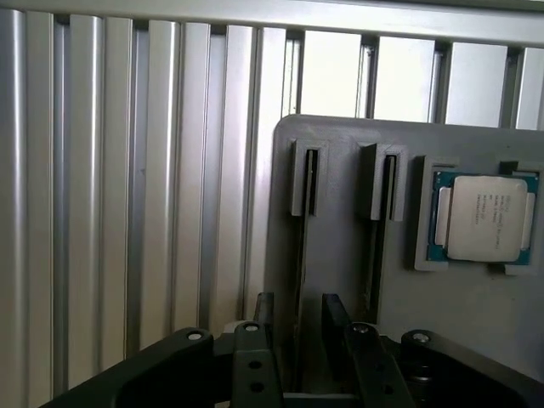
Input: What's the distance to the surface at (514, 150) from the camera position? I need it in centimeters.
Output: I'd estimate 17.5 centimeters.
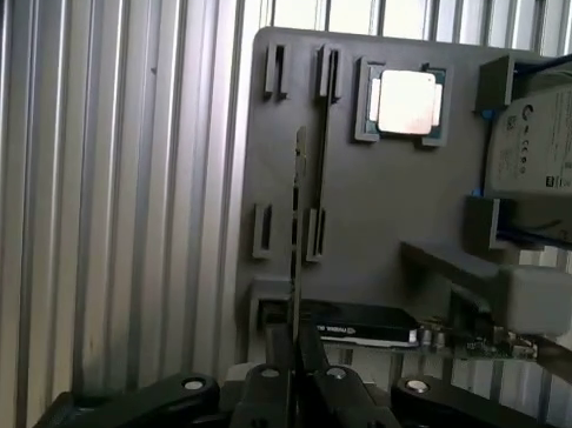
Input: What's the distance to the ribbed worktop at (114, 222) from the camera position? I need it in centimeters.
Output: I'd estimate 32.5 centimeters.
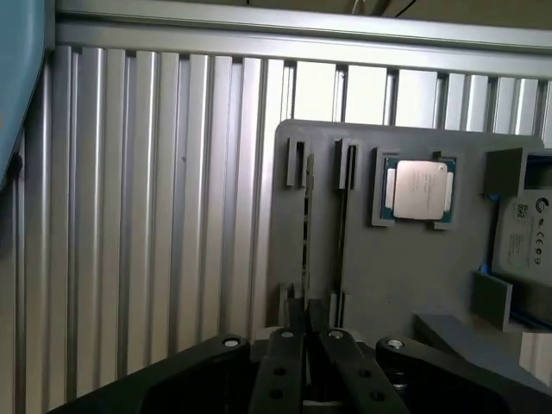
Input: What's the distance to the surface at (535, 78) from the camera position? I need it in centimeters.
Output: I'd estimate 26.4 centimeters.
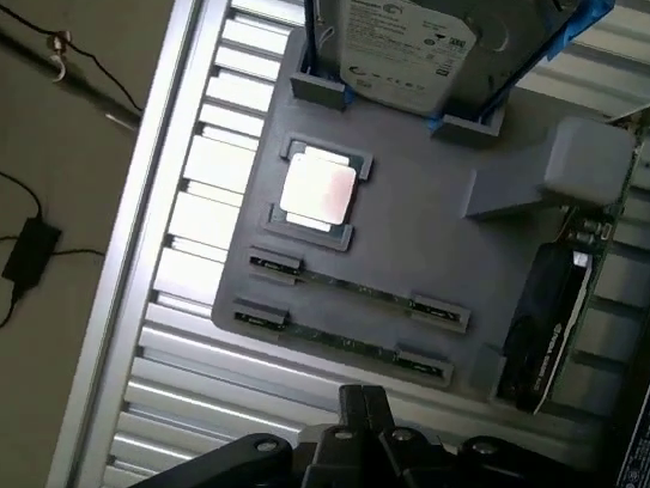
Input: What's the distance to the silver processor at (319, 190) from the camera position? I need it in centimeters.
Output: I'd estimate 29.9 centimeters.
